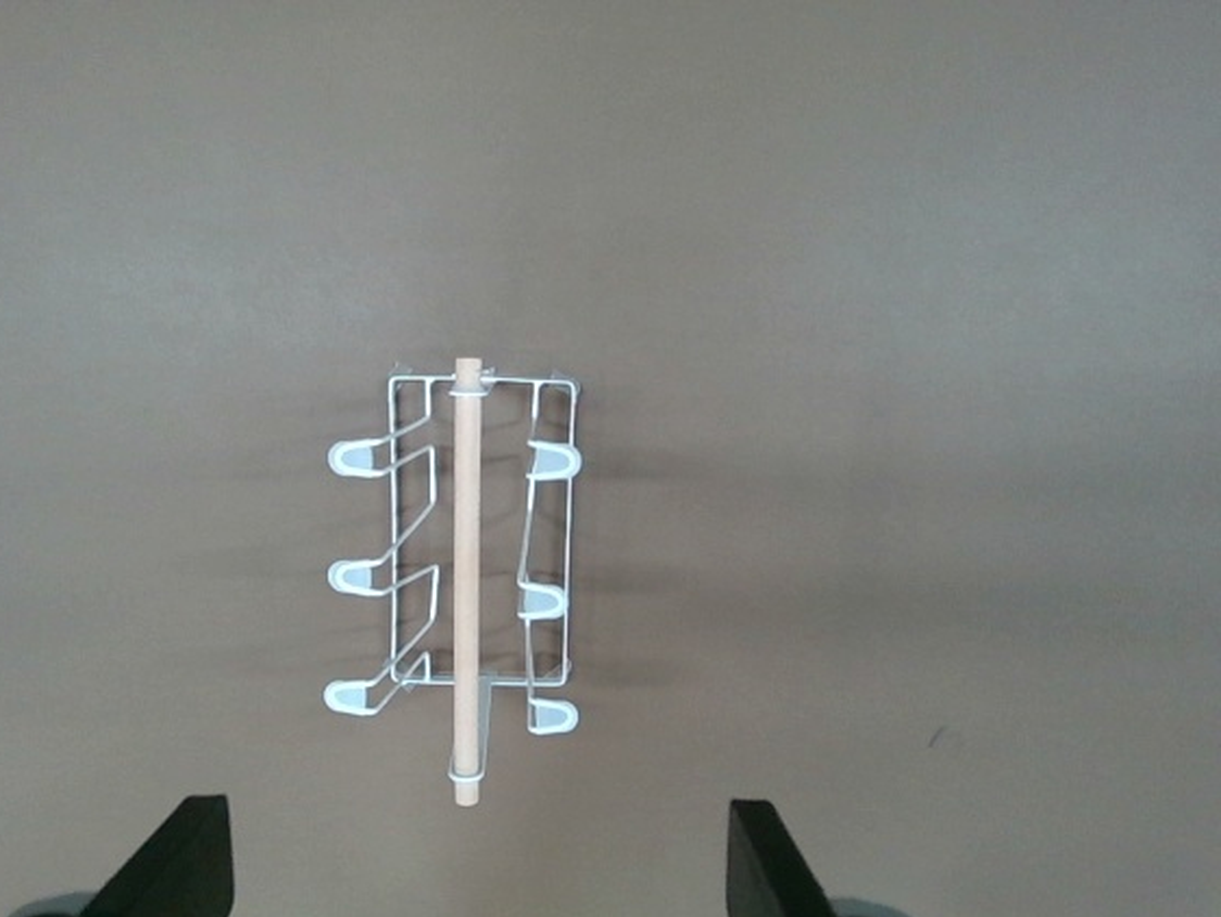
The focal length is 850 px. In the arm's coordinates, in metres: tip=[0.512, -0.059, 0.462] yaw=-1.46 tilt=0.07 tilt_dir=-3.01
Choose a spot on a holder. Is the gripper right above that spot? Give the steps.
Holder: at (461, 555)
Spot straight below the gripper: (518, 517)
Gap right in the image: about -0.028 m
Gap up in the image: about 0.005 m (measured parallel to the ground, though from here the point appears below the landing spot)
Image right, in the arm's axes = (cos(yaw), sin(yaw)) = (cos(-1.46), sin(-1.46)) = (0.111, -0.994)
Image up, in the arm's axes = (-sin(yaw), cos(yaw)) = (0.994, 0.111)
Move = gap right * image right + gap up * image up = -0.028 * (0.111, -0.994) + 0.005 * (0.994, 0.111) = (0.002, 0.028) m
New position = tip + move = (0.512, -0.059) + (0.002, 0.028) = (0.514, -0.031) m
Length of the move = sqrt(0.002^2 + 0.028^2) = 0.028 m
Lined up (within 0.02 m)? 0.028 >= 0.02, so no
